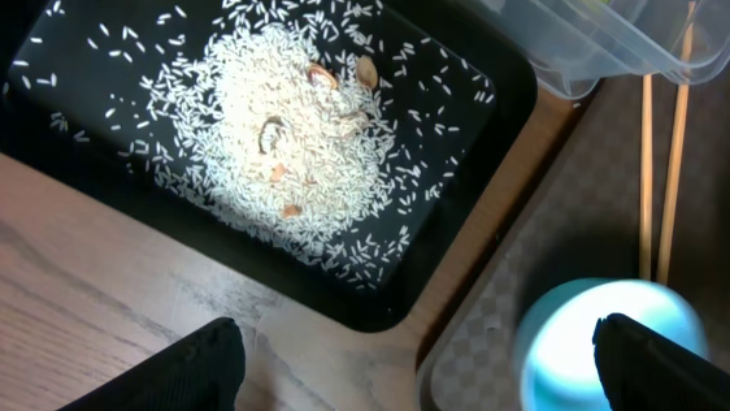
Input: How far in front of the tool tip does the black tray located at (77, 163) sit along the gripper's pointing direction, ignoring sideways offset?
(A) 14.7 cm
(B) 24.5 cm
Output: (A) 14.7 cm
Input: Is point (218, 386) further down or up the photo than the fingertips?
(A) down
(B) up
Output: (A) down
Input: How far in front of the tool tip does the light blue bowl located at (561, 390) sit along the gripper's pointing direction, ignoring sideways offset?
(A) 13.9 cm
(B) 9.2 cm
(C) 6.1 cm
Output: (A) 13.9 cm
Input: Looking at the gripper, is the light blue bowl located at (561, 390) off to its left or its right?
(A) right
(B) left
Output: (A) right
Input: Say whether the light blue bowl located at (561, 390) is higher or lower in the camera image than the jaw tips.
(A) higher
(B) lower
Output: (B) lower
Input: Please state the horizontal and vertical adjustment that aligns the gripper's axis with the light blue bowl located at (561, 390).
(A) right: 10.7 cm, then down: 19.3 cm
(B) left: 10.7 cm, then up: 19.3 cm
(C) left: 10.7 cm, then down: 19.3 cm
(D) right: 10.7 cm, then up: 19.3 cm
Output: (A) right: 10.7 cm, then down: 19.3 cm
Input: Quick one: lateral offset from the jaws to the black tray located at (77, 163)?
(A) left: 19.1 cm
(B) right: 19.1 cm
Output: (A) left: 19.1 cm
